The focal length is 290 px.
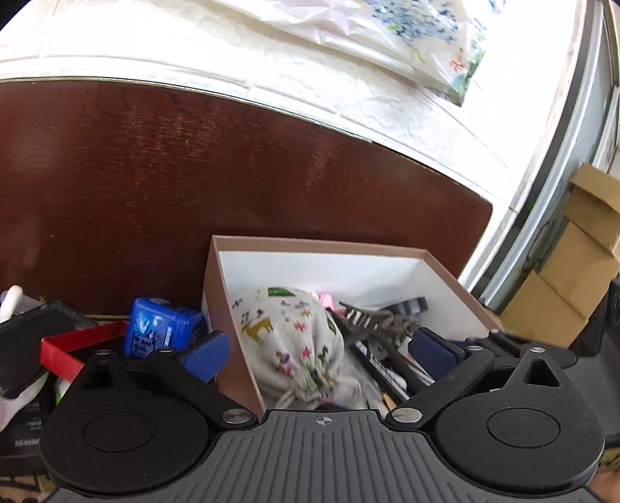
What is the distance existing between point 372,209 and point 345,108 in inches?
4.80

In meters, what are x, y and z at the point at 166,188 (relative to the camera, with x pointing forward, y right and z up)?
(0.209, -0.128, 0.062)

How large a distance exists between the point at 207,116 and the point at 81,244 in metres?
0.156

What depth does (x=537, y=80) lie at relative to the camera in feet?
1.361

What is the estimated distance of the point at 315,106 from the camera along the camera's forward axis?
0.853 feet

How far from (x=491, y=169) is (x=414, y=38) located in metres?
0.380

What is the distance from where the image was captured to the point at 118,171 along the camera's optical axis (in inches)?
7.03

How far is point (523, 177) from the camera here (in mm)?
602

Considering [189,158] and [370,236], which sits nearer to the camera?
[189,158]

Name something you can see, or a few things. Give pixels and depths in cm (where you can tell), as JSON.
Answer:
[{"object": "blue packet", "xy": [155, 329], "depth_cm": 20.7}, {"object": "red tray", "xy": [75, 345]}, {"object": "cream drawstring pouch", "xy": [294, 340], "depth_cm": 18.8}]

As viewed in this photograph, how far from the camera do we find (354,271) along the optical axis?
1.173ft

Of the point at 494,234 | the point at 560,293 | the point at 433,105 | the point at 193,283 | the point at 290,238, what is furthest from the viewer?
the point at 560,293

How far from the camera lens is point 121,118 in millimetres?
158

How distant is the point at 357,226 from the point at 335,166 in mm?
84

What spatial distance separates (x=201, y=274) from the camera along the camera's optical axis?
0.271m

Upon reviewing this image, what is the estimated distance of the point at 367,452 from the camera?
4.9 cm

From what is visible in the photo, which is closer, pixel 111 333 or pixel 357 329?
pixel 111 333

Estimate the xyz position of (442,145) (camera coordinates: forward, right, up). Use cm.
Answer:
(38.5, 18.2, 17.8)
